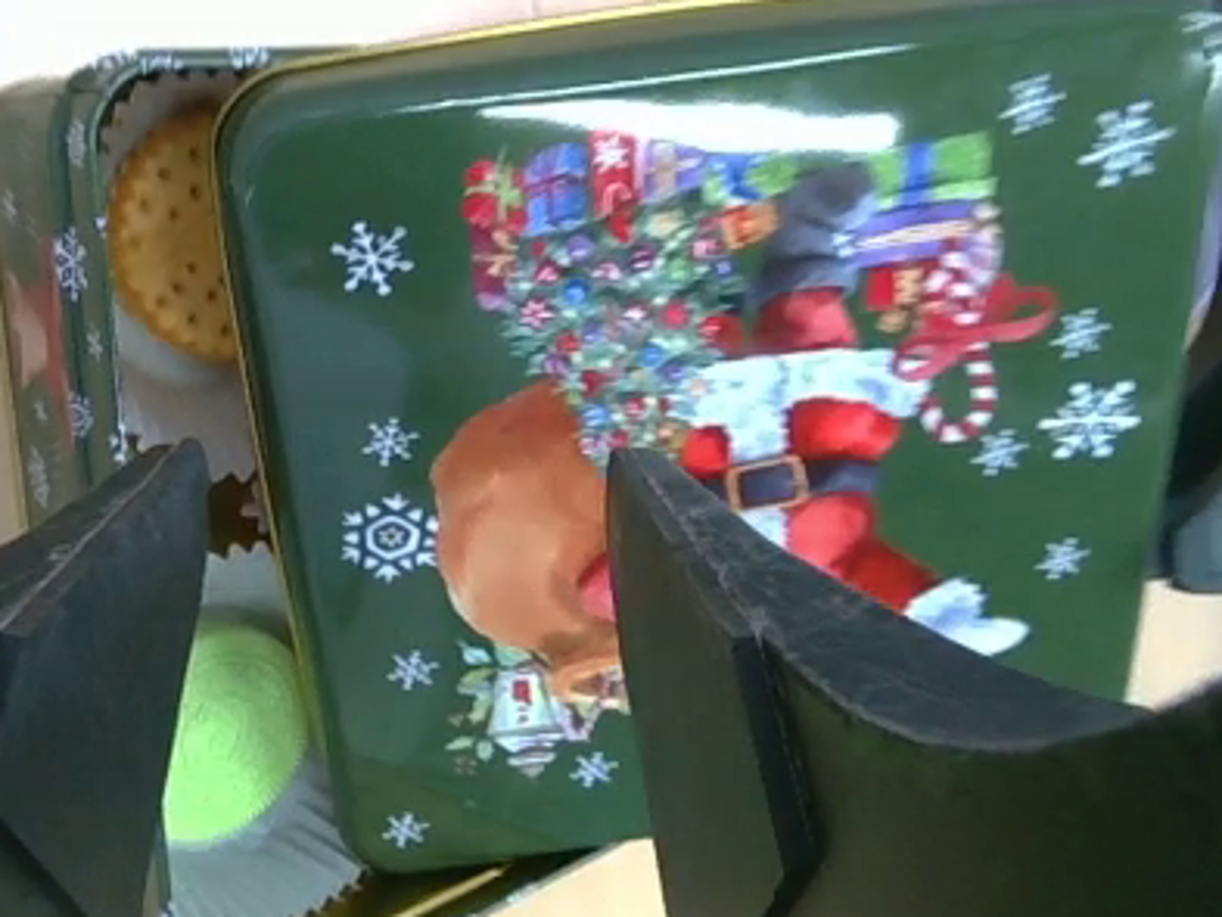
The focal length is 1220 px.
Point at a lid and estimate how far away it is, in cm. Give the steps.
Location: (788, 240)
Edges: (267, 479), (1184, 342)
Span in the image = sqrt((1184 - 267)^2 + (479 - 342)^2) = 927 px
Physical span ≈ 16.3 cm
Depth = focal length * physical span / span in the image = 1220 * 16.3 / 927 = 21.5 cm
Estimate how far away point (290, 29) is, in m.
0.25
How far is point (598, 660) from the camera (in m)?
0.22
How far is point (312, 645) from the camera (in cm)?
21.6
